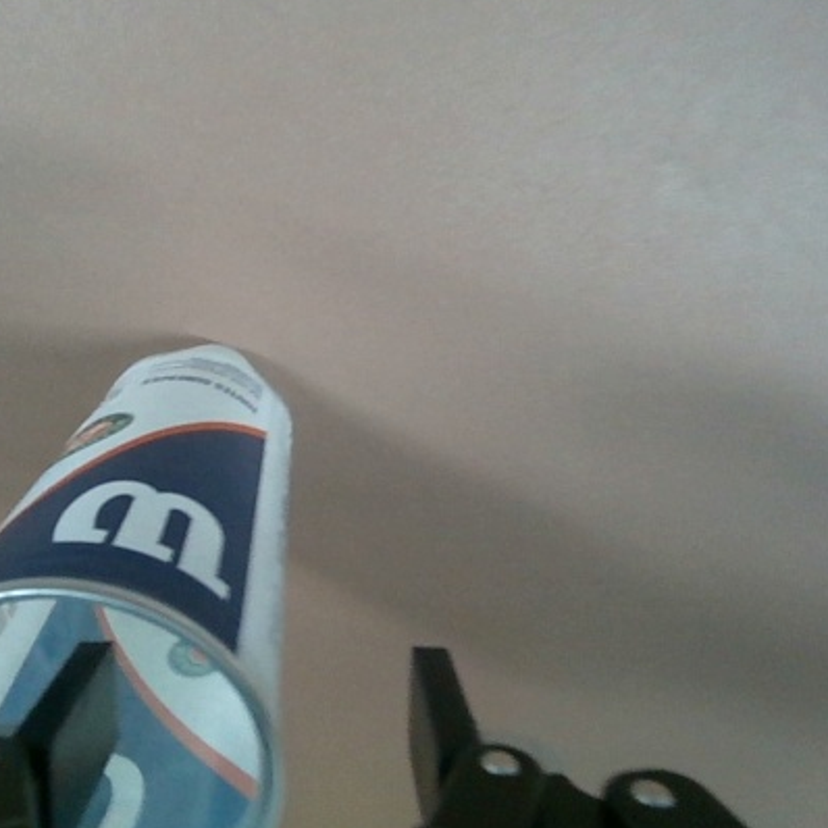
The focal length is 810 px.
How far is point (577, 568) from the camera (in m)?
0.361
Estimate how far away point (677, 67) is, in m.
0.299
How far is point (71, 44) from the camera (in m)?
0.294
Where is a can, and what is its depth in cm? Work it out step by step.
Pixel: (146, 546)
Edge pixels: (5, 523), (280, 755)
Span in the image = sqrt((280 - 5)**2 + (755 - 523)**2) = 360 px
Real span ~ 7.7 cm
Depth = focal length * real span / span in the image = 810 * 7.7 / 360 = 17.3 cm
